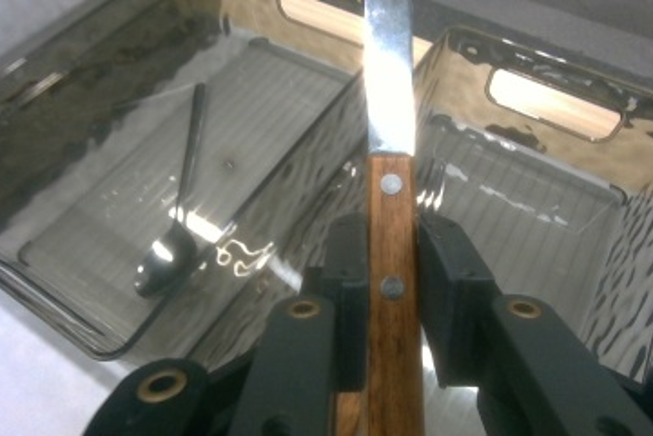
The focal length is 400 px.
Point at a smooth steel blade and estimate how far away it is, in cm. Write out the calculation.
Position in the image: (387, 59)
Edge pixels: (365, 78), (410, 77)
Apparent span = √((410 - 365)² + (78 - 77)²) = 45 px
Real span ≈ 1.2 cm
Depth = focal length × real span / apparent span = 400 × 1.2 / 45 = 10.7 cm
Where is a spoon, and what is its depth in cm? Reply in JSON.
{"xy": [171, 253], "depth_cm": 24.8}
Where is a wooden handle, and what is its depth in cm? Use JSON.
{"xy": [392, 404], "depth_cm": 7.9}
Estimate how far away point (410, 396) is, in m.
0.079
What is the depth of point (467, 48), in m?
0.259
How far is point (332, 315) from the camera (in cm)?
6.5
